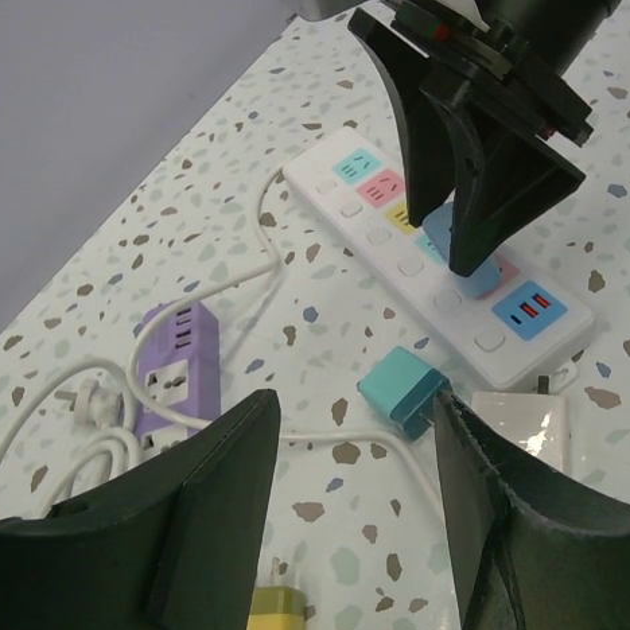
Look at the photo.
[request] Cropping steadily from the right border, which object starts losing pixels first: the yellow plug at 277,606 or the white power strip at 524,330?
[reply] the white power strip
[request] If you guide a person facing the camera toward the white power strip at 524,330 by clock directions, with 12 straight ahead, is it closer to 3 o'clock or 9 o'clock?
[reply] 9 o'clock
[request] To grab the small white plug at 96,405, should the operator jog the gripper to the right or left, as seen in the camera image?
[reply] left
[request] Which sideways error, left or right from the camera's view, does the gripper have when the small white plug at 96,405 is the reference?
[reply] right
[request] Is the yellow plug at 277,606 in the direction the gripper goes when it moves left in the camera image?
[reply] yes
